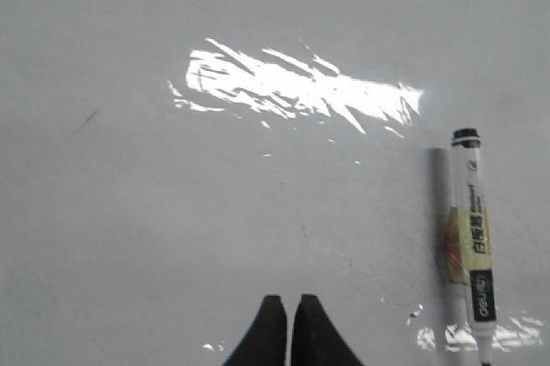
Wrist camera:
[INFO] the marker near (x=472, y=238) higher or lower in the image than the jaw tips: Higher.
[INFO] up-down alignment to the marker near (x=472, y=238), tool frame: Down 1.3 in.
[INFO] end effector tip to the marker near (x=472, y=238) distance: 6.4 in.
